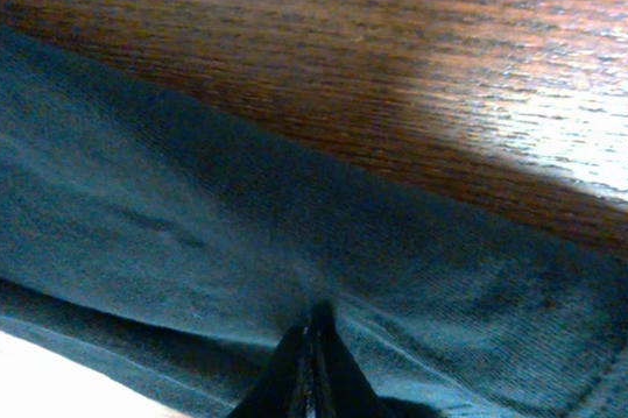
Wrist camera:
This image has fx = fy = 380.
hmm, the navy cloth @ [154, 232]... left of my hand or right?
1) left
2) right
1)
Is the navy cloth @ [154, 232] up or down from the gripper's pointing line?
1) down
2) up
2)
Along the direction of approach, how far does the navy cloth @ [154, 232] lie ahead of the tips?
9 millimeters
